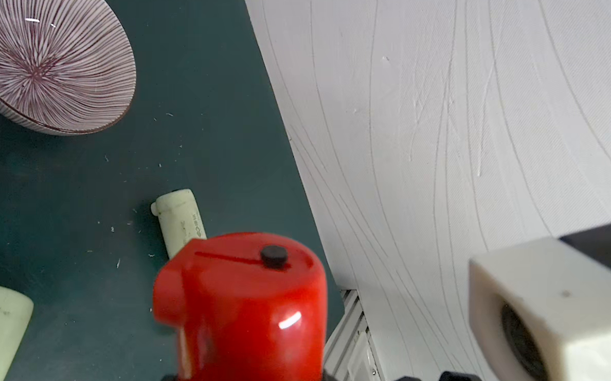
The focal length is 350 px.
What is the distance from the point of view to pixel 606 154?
0.463 meters

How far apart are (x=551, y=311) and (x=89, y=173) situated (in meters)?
0.285

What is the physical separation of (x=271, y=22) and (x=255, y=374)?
0.593m

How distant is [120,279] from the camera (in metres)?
0.259

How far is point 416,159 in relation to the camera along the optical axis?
54.8 centimetres

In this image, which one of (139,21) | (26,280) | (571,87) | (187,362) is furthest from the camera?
(571,87)

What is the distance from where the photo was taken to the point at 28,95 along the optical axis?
0.212 m

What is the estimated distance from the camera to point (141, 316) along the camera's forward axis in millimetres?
269

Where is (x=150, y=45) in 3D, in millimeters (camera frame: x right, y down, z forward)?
(-160, -140, 338)

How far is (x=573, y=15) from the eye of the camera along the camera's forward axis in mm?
442

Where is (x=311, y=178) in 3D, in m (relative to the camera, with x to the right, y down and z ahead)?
(0.005, -0.020, 0.626)

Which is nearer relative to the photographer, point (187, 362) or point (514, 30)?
point (187, 362)

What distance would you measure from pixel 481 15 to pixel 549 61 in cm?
9.2

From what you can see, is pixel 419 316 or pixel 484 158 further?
pixel 419 316

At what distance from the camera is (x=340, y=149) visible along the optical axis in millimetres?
590

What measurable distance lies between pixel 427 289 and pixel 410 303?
38 mm

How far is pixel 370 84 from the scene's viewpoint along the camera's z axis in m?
0.546

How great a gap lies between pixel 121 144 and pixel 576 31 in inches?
19.59

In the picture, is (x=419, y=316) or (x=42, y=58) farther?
(x=419, y=316)

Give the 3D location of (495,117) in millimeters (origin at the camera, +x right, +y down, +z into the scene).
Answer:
(235, -87, 495)

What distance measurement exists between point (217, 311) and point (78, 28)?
0.266 meters

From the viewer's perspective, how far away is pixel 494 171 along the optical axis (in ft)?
1.679

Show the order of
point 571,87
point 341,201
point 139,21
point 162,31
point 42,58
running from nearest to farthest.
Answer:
1. point 42,58
2. point 139,21
3. point 162,31
4. point 571,87
5. point 341,201
